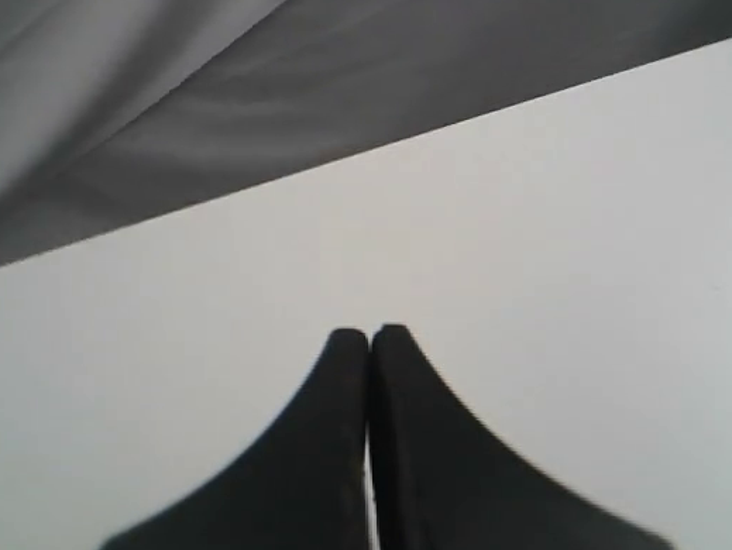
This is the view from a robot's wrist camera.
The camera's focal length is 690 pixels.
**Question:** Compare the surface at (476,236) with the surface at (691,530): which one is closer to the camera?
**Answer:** the surface at (691,530)

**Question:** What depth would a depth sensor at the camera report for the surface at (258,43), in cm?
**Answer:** 106.1 cm

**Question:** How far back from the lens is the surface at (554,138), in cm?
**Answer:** 56.3 cm

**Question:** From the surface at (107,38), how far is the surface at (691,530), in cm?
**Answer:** 91.2 cm

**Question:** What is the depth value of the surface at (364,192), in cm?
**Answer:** 58.1 cm

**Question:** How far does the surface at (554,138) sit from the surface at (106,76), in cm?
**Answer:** 70.6 cm

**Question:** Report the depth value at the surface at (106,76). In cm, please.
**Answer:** 99.3 cm

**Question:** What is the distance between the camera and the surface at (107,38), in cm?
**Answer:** 95.0 cm

